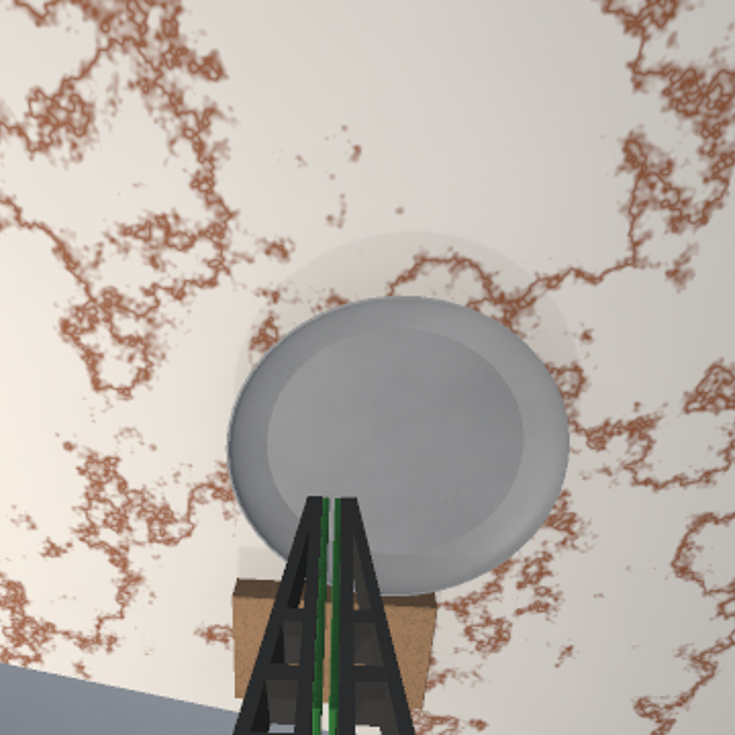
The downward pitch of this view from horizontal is 69°.
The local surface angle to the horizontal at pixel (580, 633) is 0°.
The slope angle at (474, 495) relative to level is 0°.
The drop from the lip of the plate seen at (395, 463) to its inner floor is 0.01 m.
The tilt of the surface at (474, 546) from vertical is 62°.
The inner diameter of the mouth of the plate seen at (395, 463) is 0.16 m.
